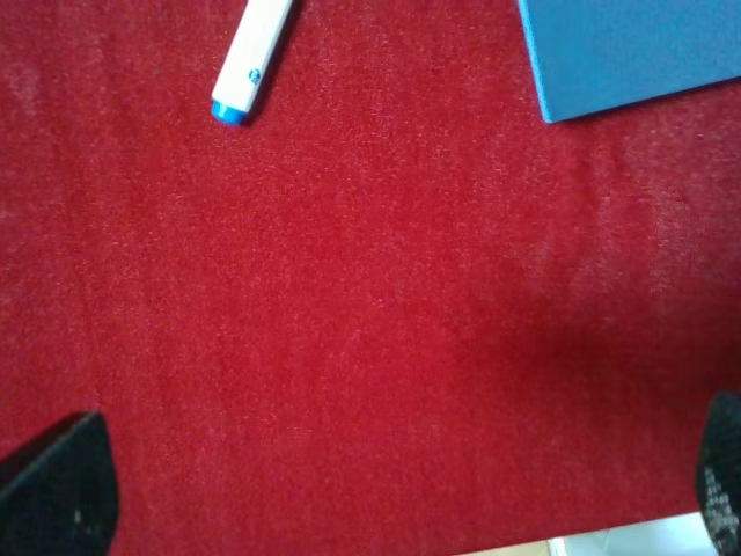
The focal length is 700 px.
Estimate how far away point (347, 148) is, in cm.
31.6
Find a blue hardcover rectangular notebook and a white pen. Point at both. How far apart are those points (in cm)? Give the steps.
Blue hardcover rectangular notebook: at (603, 55), depth ≈ 29.3 cm
White pen: at (266, 20), depth ≈ 30.1 cm
Offset in the image plane ≈ 14.2 cm
Depth offset = 30.1 - 29.3 = 0.8 cm
Distance = sqrt(offset in the image plane^2 + depth offset^2) = sqrt(14.2^2 + 0.8^2) = 14.2 cm
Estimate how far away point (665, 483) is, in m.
0.105
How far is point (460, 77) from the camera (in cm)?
30.9
